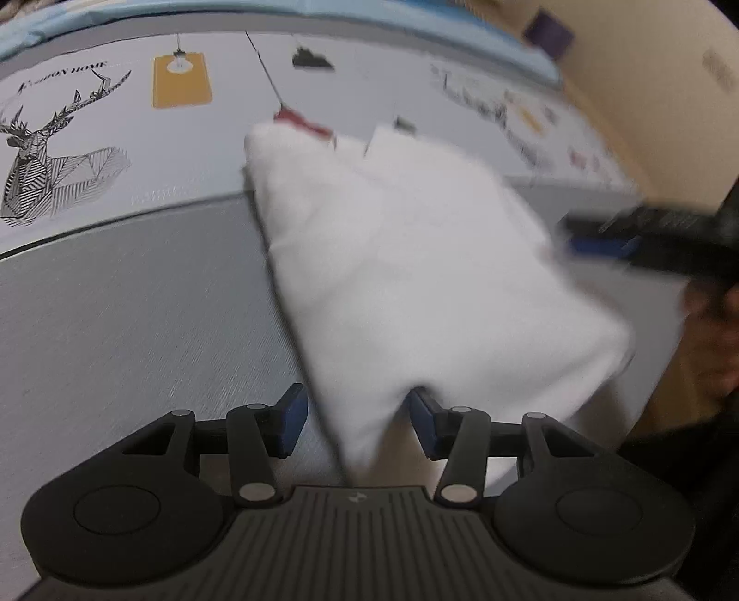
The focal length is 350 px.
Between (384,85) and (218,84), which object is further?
(384,85)

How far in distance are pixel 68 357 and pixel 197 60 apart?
32.9 centimetres

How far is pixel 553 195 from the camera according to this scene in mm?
426

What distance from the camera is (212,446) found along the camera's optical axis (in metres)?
0.09

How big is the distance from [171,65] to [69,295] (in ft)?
0.90

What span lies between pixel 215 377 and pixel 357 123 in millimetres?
276

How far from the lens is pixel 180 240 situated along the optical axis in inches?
7.71

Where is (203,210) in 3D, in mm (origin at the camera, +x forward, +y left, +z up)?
(210, 106, 67)

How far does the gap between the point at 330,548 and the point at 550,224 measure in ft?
1.45

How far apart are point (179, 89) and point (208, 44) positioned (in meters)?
0.12

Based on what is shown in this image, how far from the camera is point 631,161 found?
754mm

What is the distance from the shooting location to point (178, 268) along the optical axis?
18.9cm

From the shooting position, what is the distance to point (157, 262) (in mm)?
184

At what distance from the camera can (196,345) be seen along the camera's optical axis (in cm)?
17.7

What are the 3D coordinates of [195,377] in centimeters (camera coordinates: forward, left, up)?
(17.0, 9.0, -3.7)

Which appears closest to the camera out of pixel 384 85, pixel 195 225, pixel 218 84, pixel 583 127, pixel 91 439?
pixel 91 439

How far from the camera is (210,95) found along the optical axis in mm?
258

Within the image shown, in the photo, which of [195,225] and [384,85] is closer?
[195,225]

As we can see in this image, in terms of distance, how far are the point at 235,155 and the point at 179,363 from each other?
0.549ft

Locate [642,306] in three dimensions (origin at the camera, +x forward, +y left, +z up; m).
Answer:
(0.434, -0.471, 0.004)

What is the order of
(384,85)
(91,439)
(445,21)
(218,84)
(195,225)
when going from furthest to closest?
(445,21) → (384,85) → (218,84) → (195,225) → (91,439)

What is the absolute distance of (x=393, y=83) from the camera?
38.5 centimetres

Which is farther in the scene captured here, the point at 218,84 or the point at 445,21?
the point at 445,21
